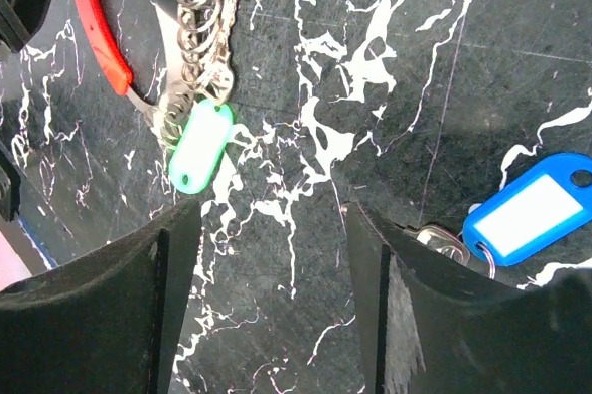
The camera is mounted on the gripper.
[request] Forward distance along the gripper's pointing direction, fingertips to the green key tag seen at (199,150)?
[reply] approximately 6.0 cm
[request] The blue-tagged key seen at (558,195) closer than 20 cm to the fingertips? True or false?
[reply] true
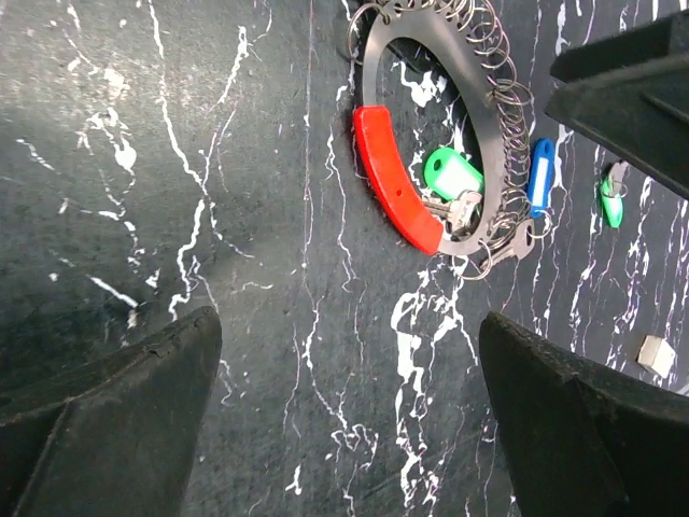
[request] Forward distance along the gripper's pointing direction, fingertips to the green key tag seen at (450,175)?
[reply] approximately 10.6 cm
